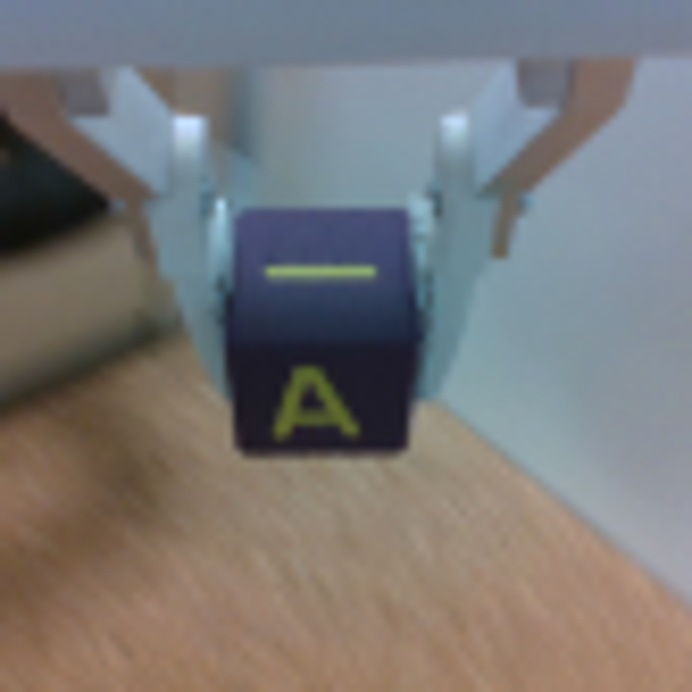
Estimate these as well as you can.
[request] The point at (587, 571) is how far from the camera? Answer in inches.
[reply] Around 16.0 in.
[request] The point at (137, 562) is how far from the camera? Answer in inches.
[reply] Around 14.6 in.
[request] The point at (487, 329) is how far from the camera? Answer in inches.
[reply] Around 16.9 in.
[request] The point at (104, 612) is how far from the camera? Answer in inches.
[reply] Around 13.8 in.
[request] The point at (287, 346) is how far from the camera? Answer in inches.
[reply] Around 6.9 in.
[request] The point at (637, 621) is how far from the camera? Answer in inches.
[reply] Around 15.4 in.
